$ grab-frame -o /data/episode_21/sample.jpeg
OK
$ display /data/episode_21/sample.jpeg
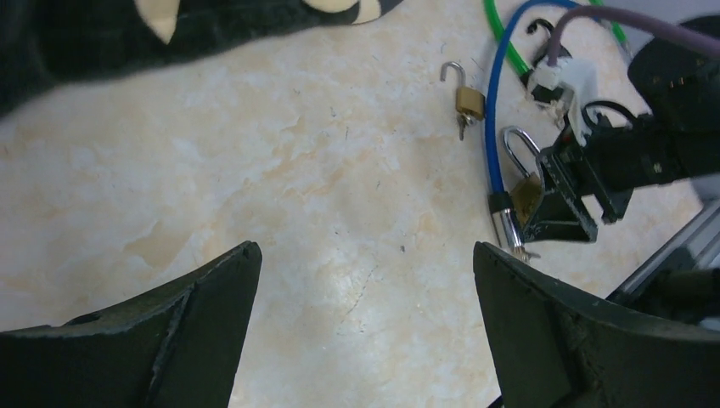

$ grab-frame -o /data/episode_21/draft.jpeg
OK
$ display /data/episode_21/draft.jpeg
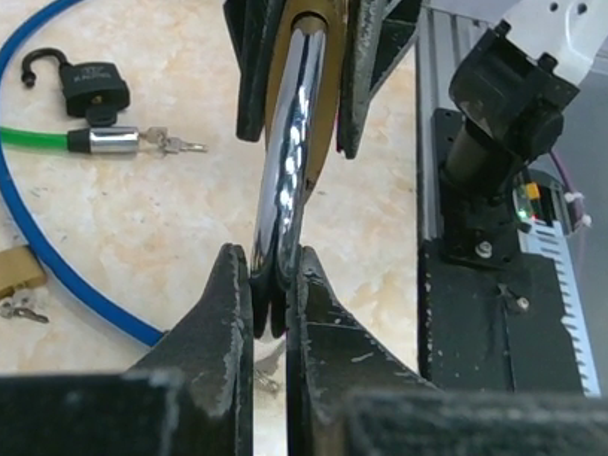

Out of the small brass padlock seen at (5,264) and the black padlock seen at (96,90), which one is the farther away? the black padlock
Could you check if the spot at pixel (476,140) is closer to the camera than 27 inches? yes
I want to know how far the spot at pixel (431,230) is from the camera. roughly 22.0 inches
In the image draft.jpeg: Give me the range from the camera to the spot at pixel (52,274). roughly 17.8 inches
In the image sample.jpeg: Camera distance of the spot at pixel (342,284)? roughly 12.2 inches
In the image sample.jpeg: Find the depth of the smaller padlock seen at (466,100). roughly 16.6 inches
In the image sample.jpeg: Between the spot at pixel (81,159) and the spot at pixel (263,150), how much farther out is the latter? roughly 2.3 inches
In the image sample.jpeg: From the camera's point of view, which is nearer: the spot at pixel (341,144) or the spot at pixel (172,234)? the spot at pixel (172,234)
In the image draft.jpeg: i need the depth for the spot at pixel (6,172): roughly 18.8 inches
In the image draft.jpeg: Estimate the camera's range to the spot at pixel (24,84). roughly 22.6 inches
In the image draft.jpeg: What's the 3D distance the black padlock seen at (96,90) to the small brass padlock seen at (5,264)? roughly 7.3 inches
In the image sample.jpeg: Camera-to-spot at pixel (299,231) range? roughly 12.0 inches
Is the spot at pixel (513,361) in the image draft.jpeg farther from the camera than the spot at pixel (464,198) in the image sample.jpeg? yes
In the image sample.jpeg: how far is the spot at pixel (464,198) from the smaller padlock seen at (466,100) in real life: roughly 4.6 inches
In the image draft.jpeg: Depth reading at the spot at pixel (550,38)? roughly 18.5 inches
